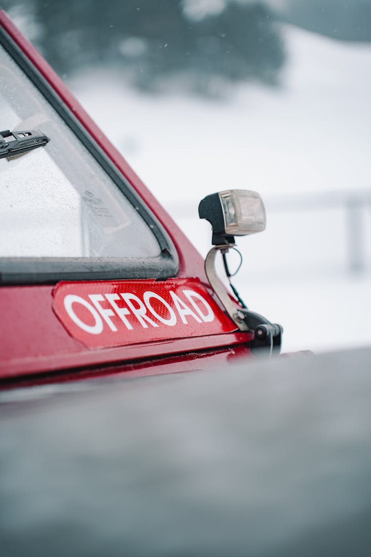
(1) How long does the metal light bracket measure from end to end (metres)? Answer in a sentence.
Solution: The longest side of the metal light bracket is approximately 0.12 m.
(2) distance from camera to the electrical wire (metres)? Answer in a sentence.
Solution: Seen from the camera, the electrical wire lies at a depth of 1.34 m.
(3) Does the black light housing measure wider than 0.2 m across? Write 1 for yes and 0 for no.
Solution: 0
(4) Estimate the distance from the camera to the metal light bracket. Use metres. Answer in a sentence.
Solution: Measured from the camera, the metal light bracket is 1.27 m away.
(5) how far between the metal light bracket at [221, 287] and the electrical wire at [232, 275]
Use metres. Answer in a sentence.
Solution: The metal light bracket at [221, 287] and the electrical wire at [232, 275] sit about 0.07 m from each other.
